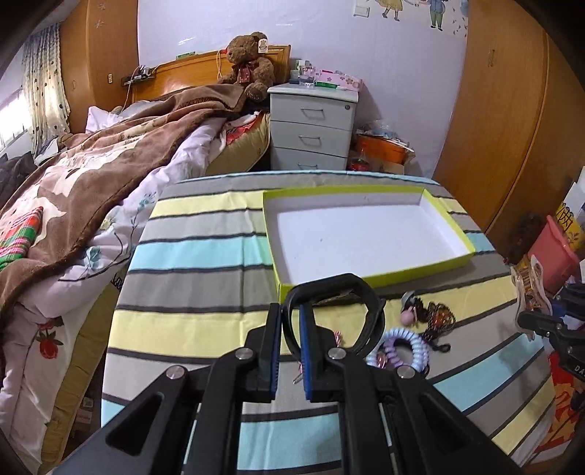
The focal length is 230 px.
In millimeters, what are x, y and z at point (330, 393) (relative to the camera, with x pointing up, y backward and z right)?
(-49, -66, 14)

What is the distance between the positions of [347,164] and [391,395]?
1194 millimetres

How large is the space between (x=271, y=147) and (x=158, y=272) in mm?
973

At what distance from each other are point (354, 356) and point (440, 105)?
1.56 m

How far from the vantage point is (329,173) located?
0.40 meters

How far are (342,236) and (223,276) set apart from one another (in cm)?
15.2

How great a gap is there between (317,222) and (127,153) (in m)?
0.82

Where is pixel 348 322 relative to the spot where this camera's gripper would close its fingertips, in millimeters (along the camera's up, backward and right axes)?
(-34, -75, 58)

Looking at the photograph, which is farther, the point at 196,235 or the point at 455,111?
the point at 455,111

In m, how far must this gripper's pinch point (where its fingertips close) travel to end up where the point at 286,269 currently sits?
0.11

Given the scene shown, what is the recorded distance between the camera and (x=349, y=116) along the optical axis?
82.6 centimetres

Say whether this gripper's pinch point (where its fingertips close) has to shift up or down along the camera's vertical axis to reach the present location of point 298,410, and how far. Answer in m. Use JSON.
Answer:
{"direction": "down", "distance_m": 0.094}

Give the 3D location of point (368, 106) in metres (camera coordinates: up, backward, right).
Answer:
(0.893, -1.110, 0.488)

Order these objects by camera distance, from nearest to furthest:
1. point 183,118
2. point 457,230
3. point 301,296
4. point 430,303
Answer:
point 301,296
point 430,303
point 457,230
point 183,118

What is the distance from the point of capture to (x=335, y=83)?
37.19 inches

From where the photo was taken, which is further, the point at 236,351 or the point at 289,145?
the point at 289,145

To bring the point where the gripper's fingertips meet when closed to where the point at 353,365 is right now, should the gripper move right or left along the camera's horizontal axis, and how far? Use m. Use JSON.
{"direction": "right", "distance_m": 0.023}

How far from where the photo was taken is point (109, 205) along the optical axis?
1.295 feet

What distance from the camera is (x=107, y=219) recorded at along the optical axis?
1.217 ft

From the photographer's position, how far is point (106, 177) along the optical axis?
0.46 metres

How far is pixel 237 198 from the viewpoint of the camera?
33.2 cm

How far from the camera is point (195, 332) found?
0.622ft

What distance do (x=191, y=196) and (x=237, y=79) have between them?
1.01m

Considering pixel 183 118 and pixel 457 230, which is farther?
pixel 183 118

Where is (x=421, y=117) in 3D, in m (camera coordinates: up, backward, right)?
(0.837, -1.040, 0.825)

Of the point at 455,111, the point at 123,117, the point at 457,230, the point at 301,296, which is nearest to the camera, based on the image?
the point at 301,296

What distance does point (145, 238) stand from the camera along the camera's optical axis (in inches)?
10.62
